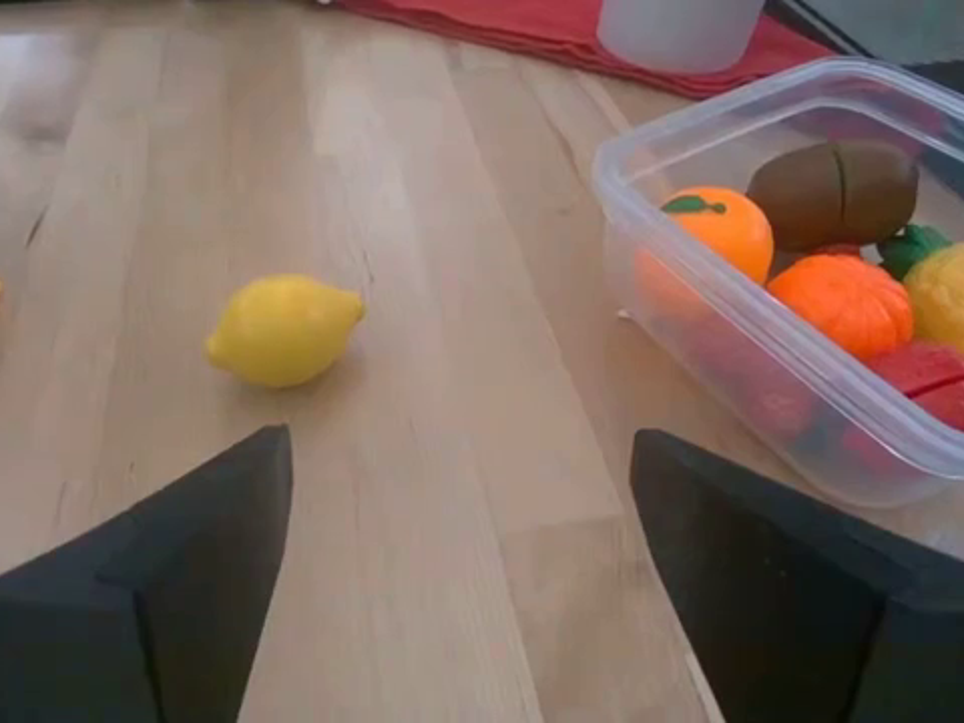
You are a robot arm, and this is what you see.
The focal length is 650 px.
### Robot, how far forward along the tool axis is the tupperware at <866, 444> from your fingertips?
8.2cm

### Determine whether the yellow toy lemon at <278, 340> is within 9cm of the end-effector fingertips. Write 1 for yes and 0 for no.
0

### How big is the sideways gap from the hand to the tupperware at <866, 444>, and which way?
13.1cm to the right

